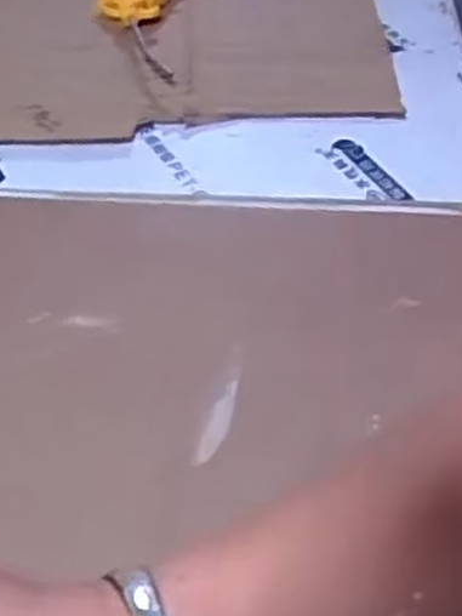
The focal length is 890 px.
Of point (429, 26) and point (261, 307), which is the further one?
point (429, 26)

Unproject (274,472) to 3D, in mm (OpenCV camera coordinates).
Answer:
(25, 90, 513)

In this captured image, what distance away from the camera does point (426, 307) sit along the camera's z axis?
56.8 centimetres

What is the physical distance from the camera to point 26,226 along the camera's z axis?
1.931 ft

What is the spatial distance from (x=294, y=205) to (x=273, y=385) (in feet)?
0.491

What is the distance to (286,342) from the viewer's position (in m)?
0.557

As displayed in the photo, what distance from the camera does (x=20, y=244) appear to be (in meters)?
0.577

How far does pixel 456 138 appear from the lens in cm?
71.1

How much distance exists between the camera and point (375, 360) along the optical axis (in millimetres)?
554

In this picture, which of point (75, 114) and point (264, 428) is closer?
point (264, 428)

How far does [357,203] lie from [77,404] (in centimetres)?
25.6

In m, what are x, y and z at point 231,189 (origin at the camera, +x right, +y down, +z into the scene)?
(0.000, -0.086, 0.646)

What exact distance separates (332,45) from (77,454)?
17.57 inches

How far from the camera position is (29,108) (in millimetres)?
695

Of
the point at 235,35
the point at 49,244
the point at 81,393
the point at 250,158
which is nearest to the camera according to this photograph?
the point at 81,393

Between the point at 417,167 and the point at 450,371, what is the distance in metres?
0.196

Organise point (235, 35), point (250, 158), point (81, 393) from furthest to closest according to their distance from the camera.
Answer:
1. point (235, 35)
2. point (250, 158)
3. point (81, 393)

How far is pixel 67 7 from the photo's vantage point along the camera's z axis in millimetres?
792

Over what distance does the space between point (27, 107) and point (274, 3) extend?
0.280 metres

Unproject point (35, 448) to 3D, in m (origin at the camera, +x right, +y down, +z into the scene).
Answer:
(-0.106, 0.075, 0.502)

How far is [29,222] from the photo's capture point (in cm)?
59.2

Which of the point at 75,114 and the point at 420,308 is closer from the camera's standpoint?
the point at 420,308

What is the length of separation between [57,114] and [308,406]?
31.9cm
